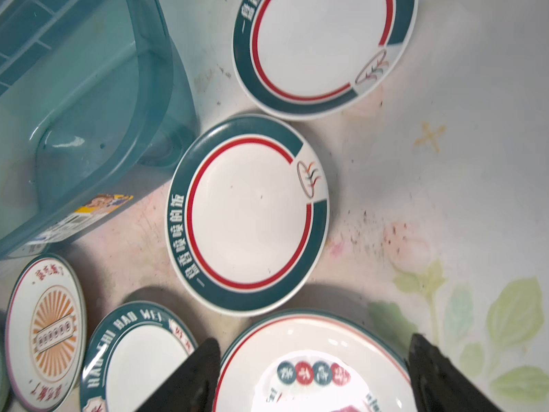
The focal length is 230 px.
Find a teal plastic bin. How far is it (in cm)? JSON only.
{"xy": [86, 121], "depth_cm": 33.9}
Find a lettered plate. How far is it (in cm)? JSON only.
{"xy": [248, 213], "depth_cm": 24.8}
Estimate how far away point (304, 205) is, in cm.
22.2
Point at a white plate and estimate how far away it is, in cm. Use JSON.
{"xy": [305, 361], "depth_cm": 21.1}
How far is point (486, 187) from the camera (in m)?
0.19
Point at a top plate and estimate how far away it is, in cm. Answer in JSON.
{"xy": [317, 50], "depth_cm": 24.0}
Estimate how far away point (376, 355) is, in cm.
18.2
